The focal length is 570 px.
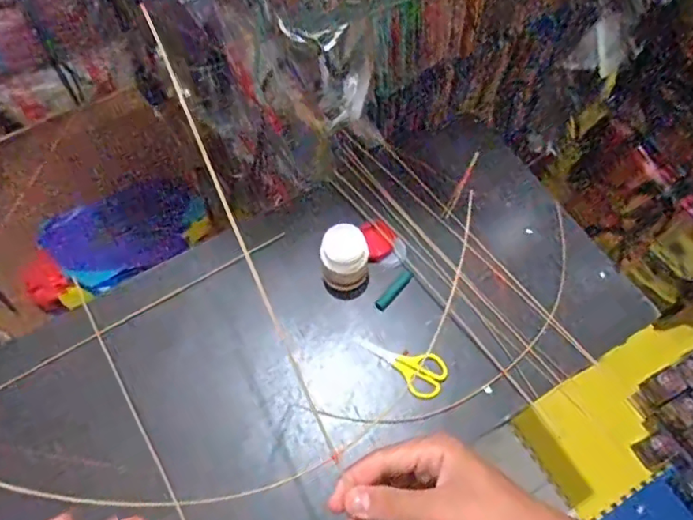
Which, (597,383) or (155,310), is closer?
(155,310)

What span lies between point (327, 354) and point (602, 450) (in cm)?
98.5

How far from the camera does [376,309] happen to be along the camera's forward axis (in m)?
0.717

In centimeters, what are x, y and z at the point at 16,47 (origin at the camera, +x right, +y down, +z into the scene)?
(-78.7, -50.7, 135.0)

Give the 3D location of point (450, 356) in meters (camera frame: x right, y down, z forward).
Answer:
(0.126, 0.116, 0.687)

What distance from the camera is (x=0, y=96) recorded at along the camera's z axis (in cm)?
140.4

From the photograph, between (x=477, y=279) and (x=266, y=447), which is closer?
(x=266, y=447)

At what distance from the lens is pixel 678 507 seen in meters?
1.236

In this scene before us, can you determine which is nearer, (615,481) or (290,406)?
(290,406)

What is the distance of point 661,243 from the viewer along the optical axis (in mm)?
1294

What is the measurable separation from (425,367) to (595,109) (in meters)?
0.911

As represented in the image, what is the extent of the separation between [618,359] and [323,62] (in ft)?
3.393

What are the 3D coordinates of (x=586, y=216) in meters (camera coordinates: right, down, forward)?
(0.617, -0.113, 1.460)

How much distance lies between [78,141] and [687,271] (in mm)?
1466

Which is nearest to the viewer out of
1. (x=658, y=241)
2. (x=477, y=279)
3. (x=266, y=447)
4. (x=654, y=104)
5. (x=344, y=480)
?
(x=344, y=480)

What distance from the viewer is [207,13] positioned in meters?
1.035

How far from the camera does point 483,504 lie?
1.191ft

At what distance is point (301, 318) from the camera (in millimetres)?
705

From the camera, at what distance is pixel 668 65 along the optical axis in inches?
43.81

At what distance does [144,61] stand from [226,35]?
0.580 meters

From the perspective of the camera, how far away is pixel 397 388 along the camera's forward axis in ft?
2.211

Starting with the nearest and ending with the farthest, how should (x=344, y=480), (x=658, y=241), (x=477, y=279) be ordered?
(x=344, y=480), (x=477, y=279), (x=658, y=241)

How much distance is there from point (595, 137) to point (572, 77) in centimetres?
25.8
